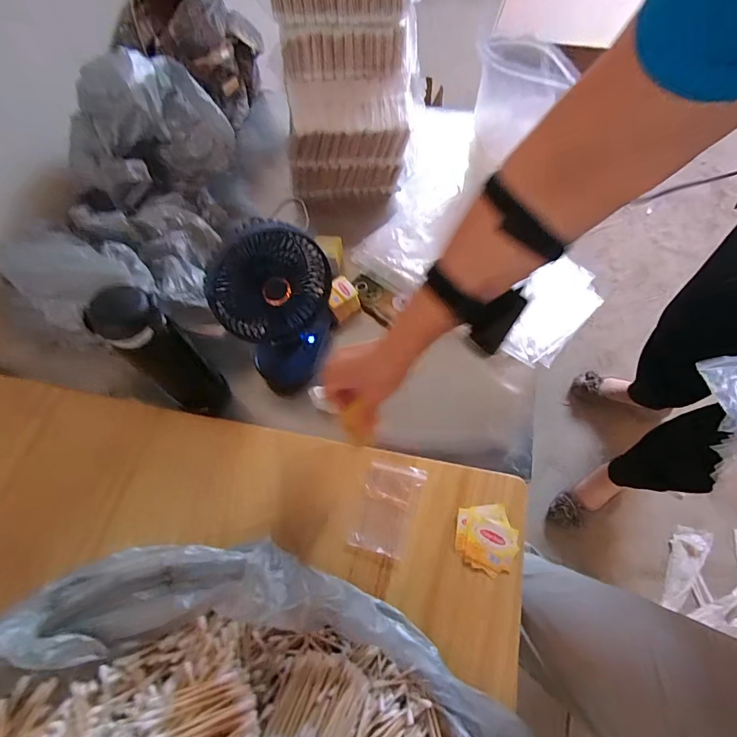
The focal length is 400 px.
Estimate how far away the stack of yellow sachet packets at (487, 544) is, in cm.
44.3
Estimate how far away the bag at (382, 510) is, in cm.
45.9
